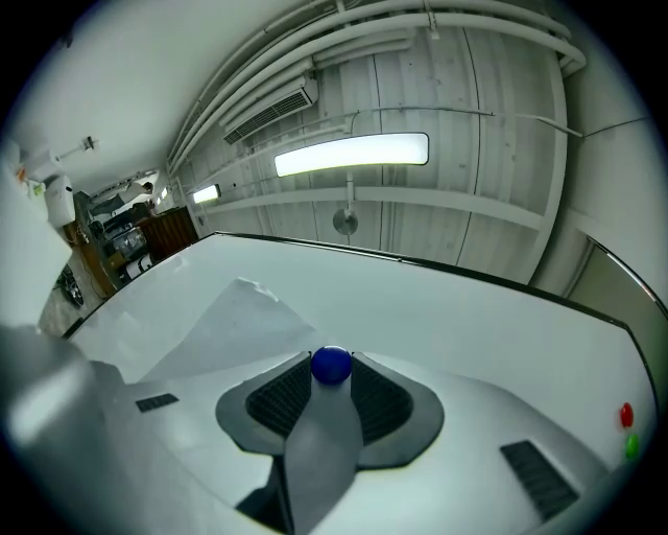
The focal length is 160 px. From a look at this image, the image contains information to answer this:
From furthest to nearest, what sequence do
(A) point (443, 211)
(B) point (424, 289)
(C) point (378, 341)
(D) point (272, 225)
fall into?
(D) point (272, 225), (A) point (443, 211), (B) point (424, 289), (C) point (378, 341)

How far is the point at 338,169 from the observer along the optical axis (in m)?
1.194

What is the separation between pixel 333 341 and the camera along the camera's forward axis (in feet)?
0.387

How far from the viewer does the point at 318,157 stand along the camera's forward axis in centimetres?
96.5

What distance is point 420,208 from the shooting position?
1.066 meters

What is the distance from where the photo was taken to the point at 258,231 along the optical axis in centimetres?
216.7

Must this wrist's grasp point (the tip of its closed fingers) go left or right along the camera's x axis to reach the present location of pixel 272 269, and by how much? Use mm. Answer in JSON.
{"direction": "left", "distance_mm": 79}

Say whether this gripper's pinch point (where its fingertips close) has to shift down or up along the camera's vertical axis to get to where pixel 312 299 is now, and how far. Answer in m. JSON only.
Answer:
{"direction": "up", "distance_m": 0.024}

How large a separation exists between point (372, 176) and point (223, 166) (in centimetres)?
229.1

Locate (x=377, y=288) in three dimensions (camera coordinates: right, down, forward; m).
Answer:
(0.048, 0.018, 0.164)

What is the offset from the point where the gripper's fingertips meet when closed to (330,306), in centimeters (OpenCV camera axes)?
(0.5, -1.9, 4.3)

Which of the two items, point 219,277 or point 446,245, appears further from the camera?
point 446,245

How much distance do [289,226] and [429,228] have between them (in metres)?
1.488

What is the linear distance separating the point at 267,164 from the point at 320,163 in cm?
95.2

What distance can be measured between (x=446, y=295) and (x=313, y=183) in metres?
1.528

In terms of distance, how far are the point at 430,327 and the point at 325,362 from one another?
0.295 feet

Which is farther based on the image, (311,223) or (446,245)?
(311,223)

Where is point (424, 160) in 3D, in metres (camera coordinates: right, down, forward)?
(0.502, -0.611, 0.687)

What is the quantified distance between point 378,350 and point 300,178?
1671 millimetres

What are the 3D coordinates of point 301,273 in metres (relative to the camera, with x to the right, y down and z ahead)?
(-0.041, 0.002, 0.203)

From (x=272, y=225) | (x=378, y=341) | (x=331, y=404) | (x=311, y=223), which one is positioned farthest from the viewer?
(x=272, y=225)

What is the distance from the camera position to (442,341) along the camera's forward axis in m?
0.103

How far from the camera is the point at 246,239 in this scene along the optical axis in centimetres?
34.9

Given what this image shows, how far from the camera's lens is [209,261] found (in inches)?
10.83

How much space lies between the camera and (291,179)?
1461mm

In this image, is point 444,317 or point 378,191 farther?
point 378,191

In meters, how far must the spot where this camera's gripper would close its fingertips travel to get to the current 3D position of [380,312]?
0.060
